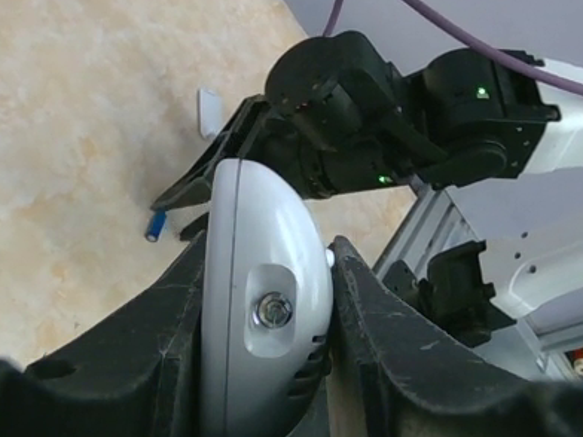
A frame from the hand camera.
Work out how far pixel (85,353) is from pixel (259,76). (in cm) Roughly 68.3 centimetres.
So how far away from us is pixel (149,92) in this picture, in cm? Roughly 59.8 centimetres.
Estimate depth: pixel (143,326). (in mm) Roughly 93 millimetres.
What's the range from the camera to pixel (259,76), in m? Roughly 0.740 metres.
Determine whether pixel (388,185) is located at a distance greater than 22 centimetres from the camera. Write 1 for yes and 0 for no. 1
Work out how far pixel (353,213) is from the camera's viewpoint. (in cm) Roughly 77.0 centimetres.
